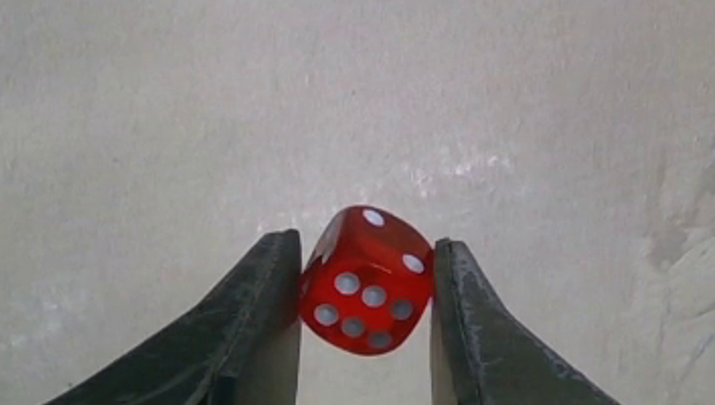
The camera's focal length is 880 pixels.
The vector from the small red die near (367, 280) to pixel (497, 272) has a length of 0.160 m.
Relative to the camera, pixel (497, 272) sits at a depth of 0.292 m.
The direct distance between pixel (183, 9) and pixel (367, 280) works out to 0.130 m.
From where the picture was taken, pixel (217, 169) is about 0.256 m away.
The distance between the lens and the small red die near (367, 280) is 0.139 m.
